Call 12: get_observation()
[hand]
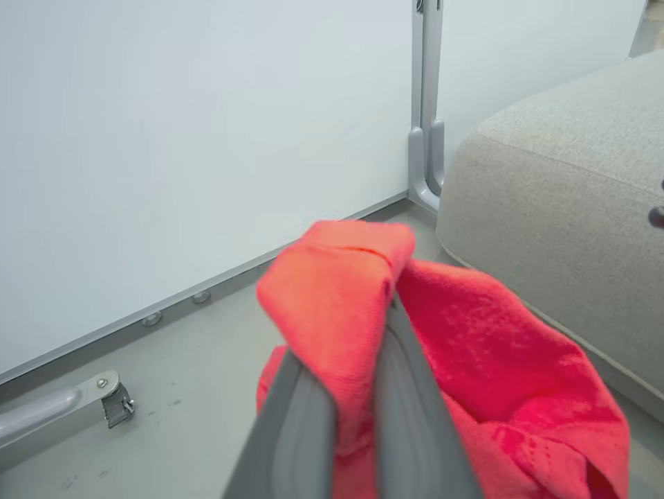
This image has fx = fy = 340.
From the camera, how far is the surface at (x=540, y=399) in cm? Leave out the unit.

12.1

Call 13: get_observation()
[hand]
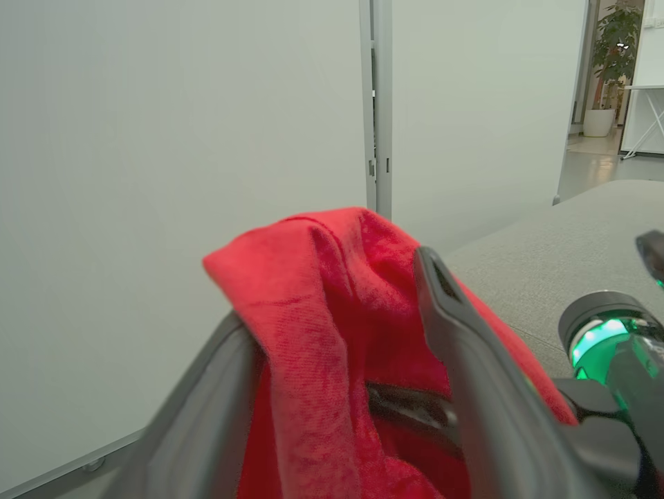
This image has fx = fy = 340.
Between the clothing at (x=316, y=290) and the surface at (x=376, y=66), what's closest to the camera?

clothing at (x=316, y=290)

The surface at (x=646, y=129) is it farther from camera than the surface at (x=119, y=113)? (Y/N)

Y

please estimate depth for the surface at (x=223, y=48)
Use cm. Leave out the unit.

51.9

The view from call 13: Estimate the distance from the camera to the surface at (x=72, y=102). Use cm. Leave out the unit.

43.9

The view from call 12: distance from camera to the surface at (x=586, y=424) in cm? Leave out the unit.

11.3

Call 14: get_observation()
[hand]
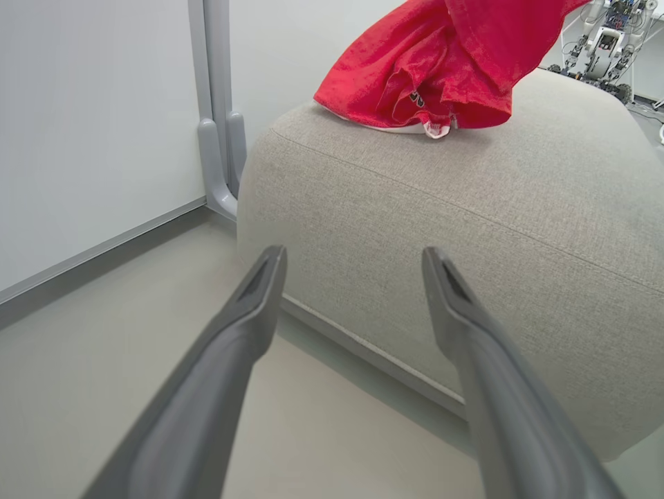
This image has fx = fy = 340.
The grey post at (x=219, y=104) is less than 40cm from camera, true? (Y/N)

N

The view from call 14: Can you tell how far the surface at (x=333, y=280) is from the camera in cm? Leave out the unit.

41.1

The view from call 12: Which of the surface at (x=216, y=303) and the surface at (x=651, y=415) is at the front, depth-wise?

surface at (x=651, y=415)

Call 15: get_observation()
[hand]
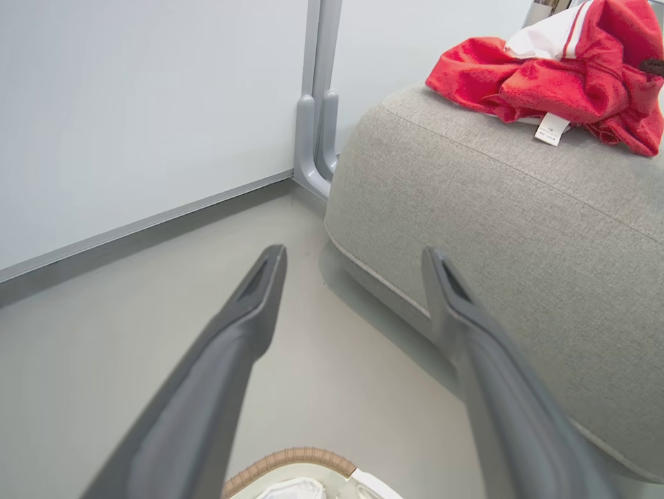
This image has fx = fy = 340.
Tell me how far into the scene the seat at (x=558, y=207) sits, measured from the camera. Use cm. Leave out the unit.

31.0

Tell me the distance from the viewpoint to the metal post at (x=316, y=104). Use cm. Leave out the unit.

68.9

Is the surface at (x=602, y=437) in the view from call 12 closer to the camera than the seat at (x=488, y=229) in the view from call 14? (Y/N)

Y

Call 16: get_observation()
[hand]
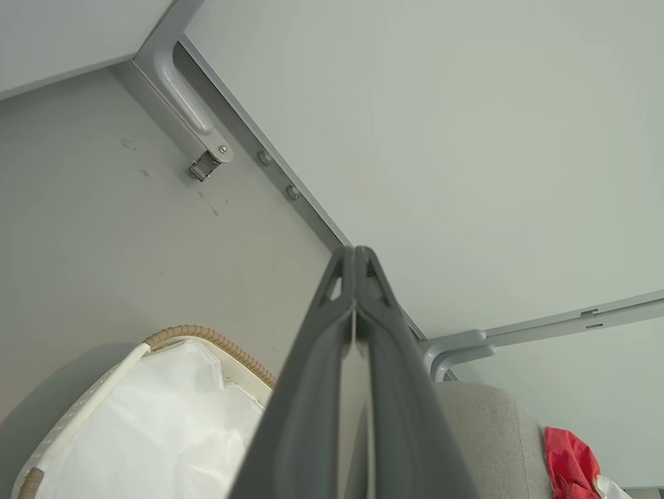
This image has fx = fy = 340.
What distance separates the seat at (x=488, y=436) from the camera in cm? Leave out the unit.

56.1

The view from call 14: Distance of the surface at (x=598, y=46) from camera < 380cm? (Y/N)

Y

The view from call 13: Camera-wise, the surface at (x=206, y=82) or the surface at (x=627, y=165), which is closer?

surface at (x=206, y=82)

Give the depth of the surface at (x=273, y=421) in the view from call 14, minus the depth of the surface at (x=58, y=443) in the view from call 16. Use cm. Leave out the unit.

21.6

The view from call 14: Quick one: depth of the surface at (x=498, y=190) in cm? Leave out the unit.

32.4

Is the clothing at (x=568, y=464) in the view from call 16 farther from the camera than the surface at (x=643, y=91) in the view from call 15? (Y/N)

Y

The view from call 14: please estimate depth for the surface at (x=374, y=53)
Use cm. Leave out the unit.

37.4

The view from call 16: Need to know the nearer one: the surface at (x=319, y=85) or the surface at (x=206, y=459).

surface at (x=206, y=459)

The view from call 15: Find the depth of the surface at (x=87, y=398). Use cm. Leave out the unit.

42.2

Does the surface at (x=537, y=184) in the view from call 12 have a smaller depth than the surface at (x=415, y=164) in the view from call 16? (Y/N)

Y

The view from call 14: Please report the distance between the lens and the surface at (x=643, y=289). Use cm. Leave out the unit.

27.2

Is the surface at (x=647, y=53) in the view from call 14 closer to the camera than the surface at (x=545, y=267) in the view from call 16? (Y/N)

N

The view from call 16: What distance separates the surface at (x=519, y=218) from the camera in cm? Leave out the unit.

64.4

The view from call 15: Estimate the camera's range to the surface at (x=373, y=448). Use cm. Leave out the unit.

42.6

